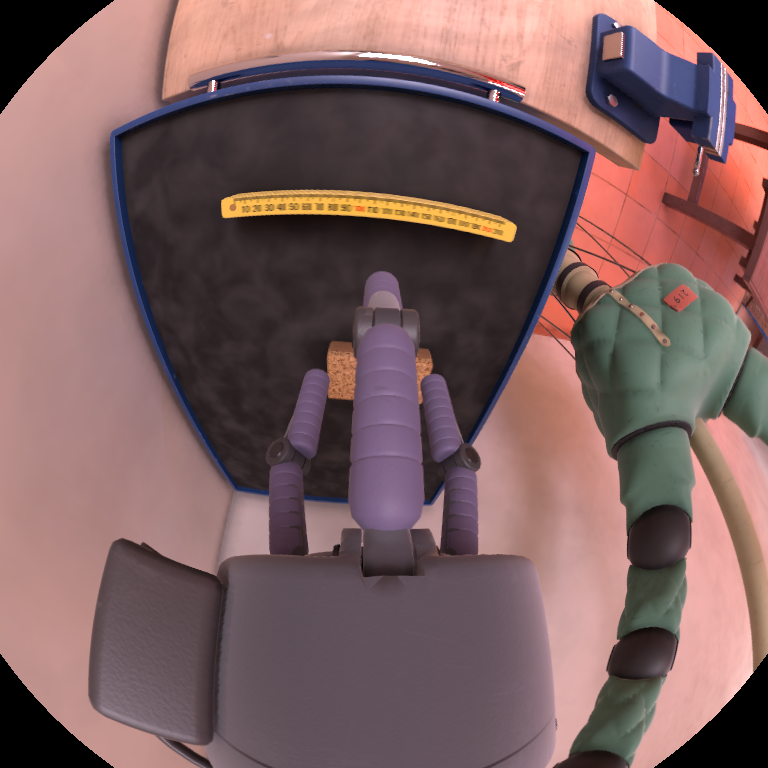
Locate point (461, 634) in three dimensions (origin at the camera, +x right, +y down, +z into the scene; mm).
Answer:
(11, 34, 27)

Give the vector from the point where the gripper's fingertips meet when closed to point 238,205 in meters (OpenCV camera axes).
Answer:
(-0.108, -0.128, 0.035)

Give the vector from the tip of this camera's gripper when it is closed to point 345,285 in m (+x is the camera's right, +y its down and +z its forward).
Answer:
(-0.033, -0.085, 0.125)

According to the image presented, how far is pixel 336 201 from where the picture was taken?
0.173 m

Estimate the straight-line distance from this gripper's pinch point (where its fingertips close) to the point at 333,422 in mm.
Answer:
281

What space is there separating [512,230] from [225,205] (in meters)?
0.226

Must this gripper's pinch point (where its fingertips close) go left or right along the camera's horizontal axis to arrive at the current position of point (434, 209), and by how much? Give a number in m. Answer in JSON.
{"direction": "right", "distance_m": 0.040}

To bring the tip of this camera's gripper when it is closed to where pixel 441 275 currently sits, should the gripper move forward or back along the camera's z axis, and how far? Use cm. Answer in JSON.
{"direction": "forward", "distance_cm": 11.9}

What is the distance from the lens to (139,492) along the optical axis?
0.254m

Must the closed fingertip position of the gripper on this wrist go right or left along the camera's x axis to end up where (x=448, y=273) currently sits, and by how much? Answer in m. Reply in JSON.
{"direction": "right", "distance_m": 0.064}

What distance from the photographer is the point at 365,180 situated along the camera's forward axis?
0.188 m

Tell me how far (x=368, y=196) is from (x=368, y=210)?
1.1 centimetres

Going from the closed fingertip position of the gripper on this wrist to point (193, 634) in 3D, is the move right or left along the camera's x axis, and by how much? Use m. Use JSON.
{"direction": "left", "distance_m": 0.026}

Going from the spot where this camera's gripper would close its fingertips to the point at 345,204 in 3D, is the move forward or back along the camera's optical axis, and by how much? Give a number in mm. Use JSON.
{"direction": "forward", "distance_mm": 44}

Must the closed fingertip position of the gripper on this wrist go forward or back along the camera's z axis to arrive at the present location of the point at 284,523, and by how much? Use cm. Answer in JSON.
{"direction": "back", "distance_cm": 4.6}

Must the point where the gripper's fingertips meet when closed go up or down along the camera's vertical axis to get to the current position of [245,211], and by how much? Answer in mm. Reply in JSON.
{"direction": "up", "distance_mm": 124}

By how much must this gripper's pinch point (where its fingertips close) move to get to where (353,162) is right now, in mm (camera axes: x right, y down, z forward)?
(-21, -169, 46)

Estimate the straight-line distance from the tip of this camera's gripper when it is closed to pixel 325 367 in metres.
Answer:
0.206

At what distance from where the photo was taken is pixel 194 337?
0.938 feet
